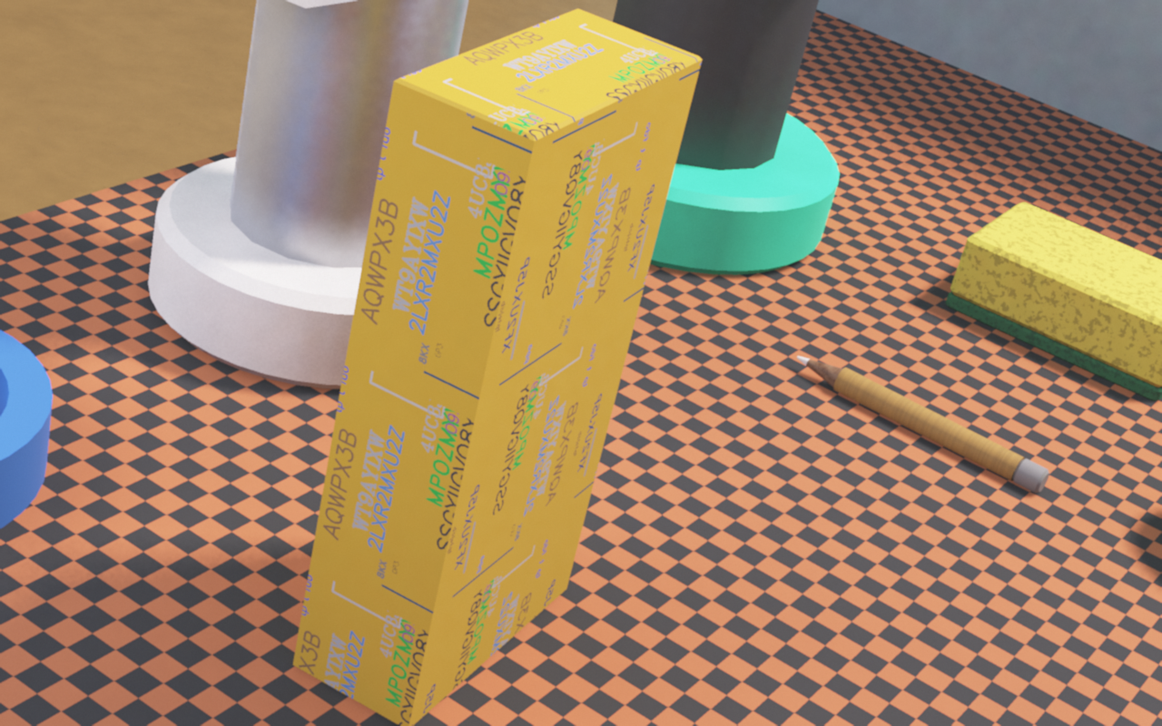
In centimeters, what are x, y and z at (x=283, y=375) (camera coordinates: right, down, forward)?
(-9.8, 0.4, 62.5)

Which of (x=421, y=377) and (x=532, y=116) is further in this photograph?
(x=421, y=377)

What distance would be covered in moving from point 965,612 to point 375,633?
206 mm

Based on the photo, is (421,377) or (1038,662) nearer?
(421,377)

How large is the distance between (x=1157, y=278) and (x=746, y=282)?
0.556ft

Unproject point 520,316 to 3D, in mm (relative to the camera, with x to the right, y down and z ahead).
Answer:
(-14, -11, 447)

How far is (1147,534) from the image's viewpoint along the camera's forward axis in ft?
2.177

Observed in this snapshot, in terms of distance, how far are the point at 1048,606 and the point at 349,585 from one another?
24.5 cm

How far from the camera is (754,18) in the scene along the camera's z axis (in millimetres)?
743

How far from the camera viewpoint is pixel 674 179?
2.487ft

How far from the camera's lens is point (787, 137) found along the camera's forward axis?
32.42 inches

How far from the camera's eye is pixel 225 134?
234.1 centimetres

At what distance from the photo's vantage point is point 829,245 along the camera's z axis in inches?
32.31

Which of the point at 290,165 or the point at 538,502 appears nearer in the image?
the point at 538,502

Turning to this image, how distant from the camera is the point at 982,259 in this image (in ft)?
2.543

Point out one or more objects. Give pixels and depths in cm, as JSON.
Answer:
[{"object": "pen", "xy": [932, 426], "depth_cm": 68.4}]

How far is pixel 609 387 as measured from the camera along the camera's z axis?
1.714 ft

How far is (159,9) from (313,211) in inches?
84.09
